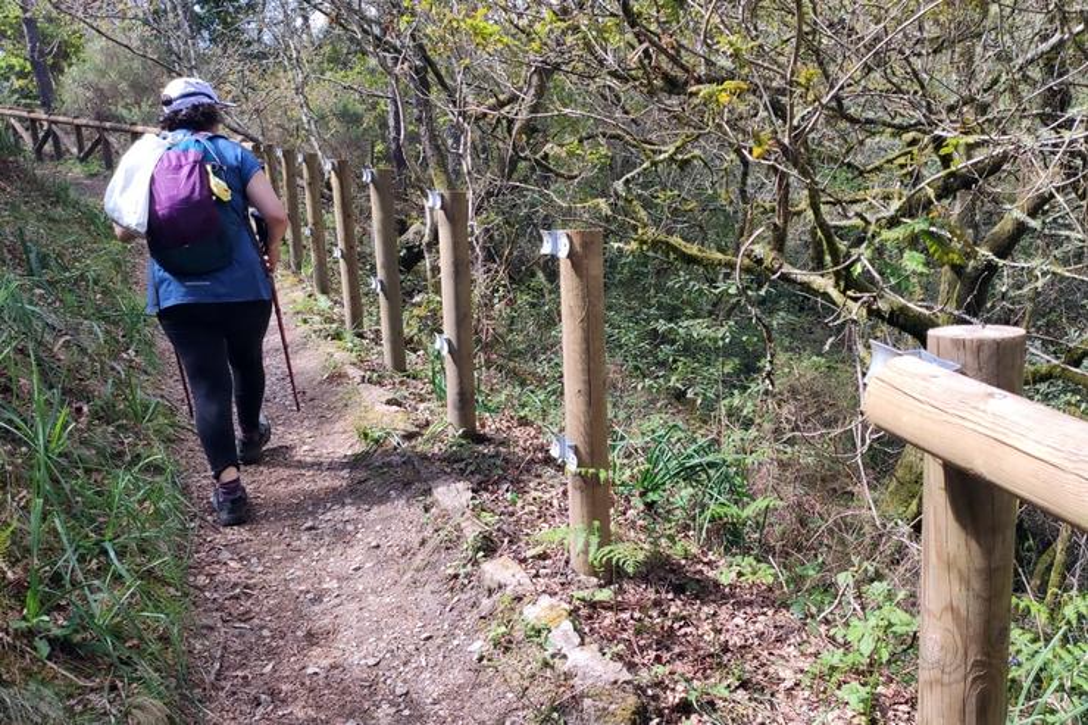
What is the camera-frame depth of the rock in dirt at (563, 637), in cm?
275.4
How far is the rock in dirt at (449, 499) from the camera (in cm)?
381.8
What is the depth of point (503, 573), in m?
3.182
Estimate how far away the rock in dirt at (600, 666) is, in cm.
262.1
